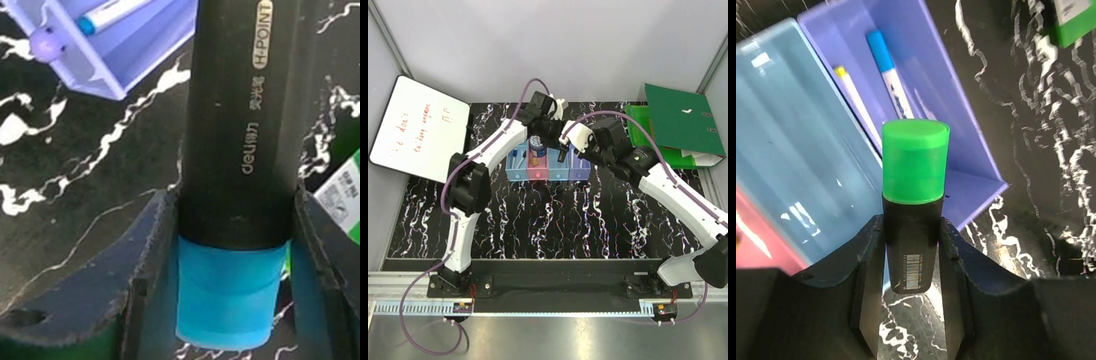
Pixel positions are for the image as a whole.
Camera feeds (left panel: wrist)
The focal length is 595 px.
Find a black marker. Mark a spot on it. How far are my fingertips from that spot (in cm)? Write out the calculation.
Where the fingertips would meet: at (236, 202), depth ≈ 14.9 cm
Black marker: at (245, 59), depth ≈ 12.4 cm
Forward = object depth - fingertip depth = 12.4 - 14.9 = -2.5 cm
Right of the fingertips ≈ 0.2 cm
Down from the fingertips ≈ -3.3 cm
Straight-line distance = sqrt(forward^2 + right^2 + down^2) = sqrt((-2.5)^2 + 0.2^2 + (-3.3)^2) = 4.1 cm
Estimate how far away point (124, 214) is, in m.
0.390
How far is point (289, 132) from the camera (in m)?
0.129
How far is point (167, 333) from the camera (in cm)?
9.4
